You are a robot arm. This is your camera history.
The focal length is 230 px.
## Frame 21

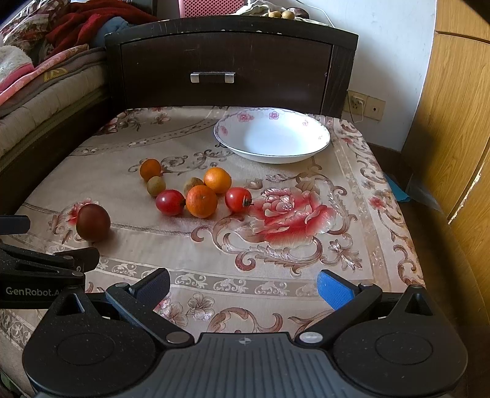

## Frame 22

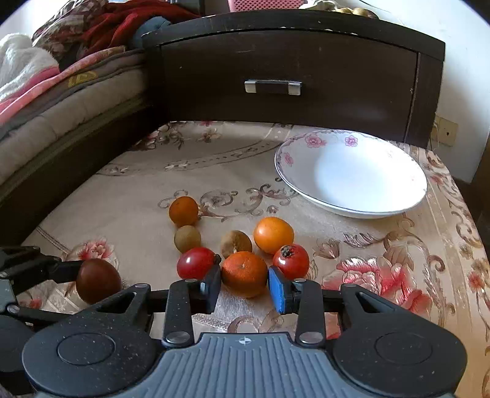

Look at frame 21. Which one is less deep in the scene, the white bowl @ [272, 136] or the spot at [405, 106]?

The white bowl @ [272, 136]

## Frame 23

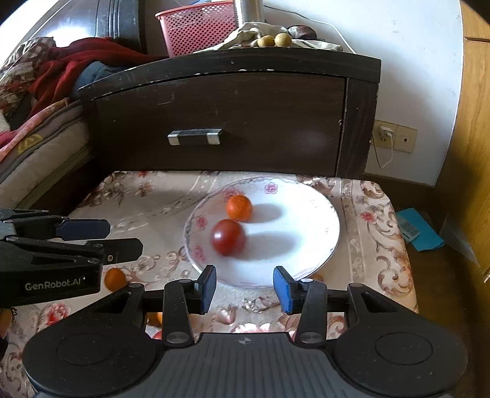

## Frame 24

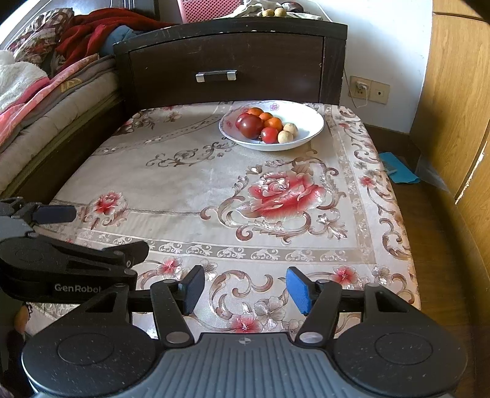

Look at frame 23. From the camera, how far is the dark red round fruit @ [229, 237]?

Around 9.7 in

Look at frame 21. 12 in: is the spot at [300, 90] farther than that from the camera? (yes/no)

Yes

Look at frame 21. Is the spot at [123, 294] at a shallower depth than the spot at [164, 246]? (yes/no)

Yes

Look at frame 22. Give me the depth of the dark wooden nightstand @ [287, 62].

Around 11.5 in

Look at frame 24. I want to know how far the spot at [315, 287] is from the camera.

Around 3.7 in

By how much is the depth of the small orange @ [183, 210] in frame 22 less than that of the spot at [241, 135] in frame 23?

4.7 in

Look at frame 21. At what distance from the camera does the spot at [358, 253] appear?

Around 8.5 in

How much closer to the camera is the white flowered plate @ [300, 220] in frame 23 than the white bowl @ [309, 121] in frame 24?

3.7 in

